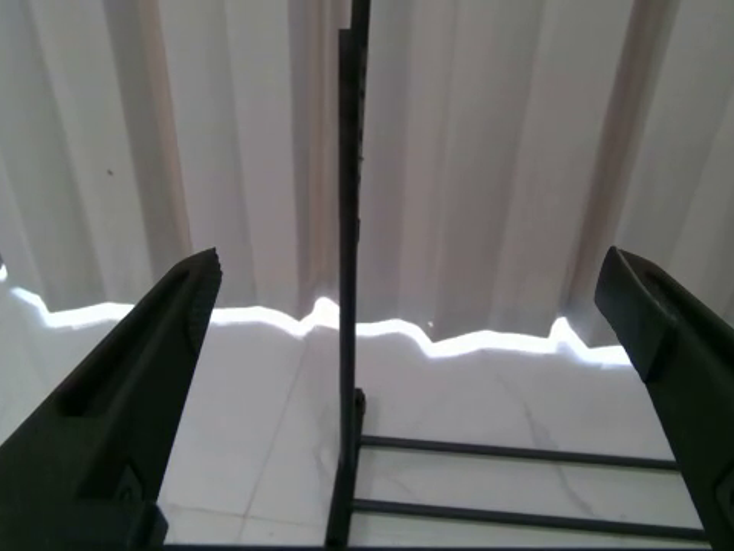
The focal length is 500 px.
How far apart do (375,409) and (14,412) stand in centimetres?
75.1

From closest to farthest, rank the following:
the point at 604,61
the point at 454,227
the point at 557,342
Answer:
the point at 604,61, the point at 454,227, the point at 557,342

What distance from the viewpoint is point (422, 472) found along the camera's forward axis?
0.936m

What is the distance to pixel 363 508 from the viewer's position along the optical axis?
86.4cm

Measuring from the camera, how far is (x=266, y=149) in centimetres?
98.4

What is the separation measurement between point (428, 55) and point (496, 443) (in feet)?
2.450

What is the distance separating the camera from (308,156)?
99.7cm

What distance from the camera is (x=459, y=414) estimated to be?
1058 millimetres

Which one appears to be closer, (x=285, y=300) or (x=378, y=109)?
(x=378, y=109)

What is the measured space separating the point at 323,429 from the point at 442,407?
261 mm

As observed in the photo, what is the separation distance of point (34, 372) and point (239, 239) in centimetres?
56.2

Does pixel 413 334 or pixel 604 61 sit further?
pixel 413 334

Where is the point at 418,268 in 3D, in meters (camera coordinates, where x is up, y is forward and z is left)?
(0.014, 1.031, -0.104)

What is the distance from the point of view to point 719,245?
958 millimetres

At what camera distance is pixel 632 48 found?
2.729ft

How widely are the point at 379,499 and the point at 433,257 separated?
46.9cm

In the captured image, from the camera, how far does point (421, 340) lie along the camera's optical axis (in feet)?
3.961

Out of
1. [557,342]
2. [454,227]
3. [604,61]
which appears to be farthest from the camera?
[557,342]

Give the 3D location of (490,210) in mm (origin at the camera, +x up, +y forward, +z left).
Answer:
(127, 976, -240)

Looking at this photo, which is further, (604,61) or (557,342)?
(557,342)

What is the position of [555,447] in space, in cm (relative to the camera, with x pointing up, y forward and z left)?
(-34.7, 99.4, -37.8)

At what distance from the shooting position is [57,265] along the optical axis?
45.23 inches

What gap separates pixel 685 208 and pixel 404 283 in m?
0.560
